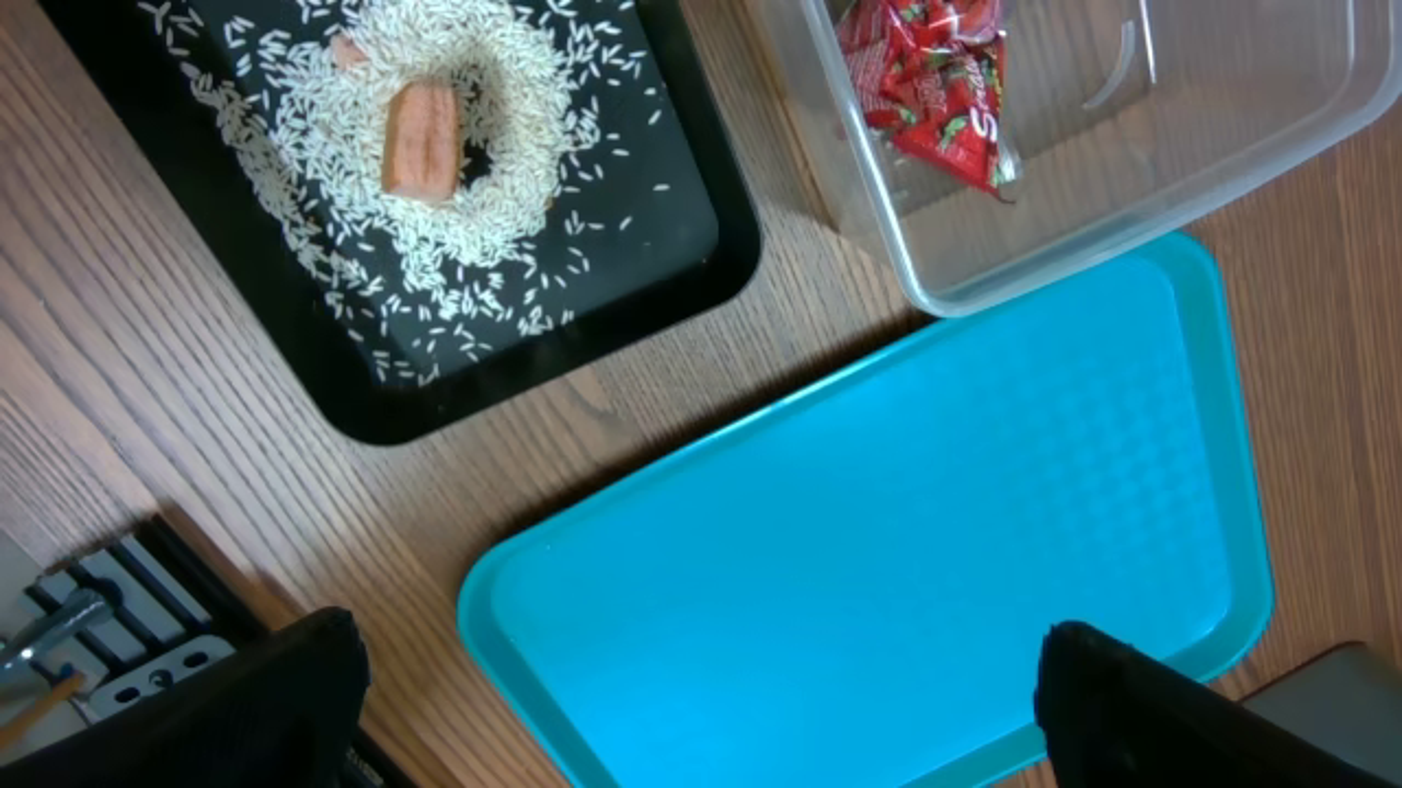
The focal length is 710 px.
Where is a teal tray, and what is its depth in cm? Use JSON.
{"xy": [761, 624], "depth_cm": 39.0}
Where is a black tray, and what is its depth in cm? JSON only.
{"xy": [649, 294], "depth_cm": 31.5}
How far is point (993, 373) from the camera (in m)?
0.358
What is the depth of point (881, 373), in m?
0.349
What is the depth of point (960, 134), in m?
0.246
